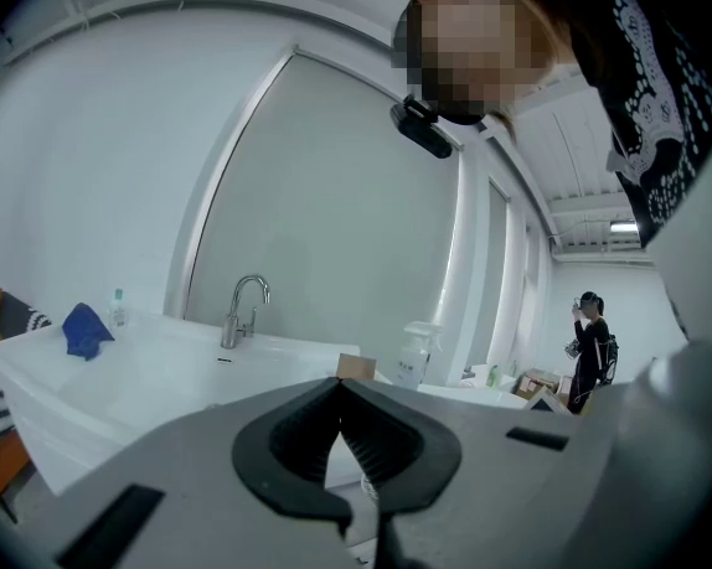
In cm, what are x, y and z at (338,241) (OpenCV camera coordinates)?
(-9.2, -22.7, 95.9)

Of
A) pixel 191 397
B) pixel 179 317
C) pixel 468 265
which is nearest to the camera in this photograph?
pixel 191 397

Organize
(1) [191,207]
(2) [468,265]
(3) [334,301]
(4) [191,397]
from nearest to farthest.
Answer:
(4) [191,397] < (1) [191,207] < (3) [334,301] < (2) [468,265]

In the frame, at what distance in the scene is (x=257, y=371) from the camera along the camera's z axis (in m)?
0.514

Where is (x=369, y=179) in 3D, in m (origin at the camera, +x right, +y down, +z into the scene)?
(0.084, -0.622, 1.032)

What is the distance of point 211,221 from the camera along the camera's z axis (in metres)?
0.667

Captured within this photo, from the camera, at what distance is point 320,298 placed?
3.044 ft

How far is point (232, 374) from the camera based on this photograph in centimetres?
46.9

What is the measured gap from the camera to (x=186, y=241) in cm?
56.4

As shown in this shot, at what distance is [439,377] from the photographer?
126.6 centimetres

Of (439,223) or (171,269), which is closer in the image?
(171,269)

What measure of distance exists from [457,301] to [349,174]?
3.745 ft

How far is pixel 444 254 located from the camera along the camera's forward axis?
1387 mm

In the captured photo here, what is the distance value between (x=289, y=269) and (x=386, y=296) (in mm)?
587

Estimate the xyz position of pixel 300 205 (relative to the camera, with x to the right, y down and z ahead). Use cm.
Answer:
(-26.4, -39.1, 85.6)

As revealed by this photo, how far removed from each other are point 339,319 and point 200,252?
2.437 ft

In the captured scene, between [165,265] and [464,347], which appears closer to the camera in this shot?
[165,265]

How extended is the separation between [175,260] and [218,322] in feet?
1.068

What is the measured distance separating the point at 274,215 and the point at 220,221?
0.249 m

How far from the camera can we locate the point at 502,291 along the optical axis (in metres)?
1.911

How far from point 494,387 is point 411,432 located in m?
2.505

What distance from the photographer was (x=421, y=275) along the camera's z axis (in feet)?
4.158
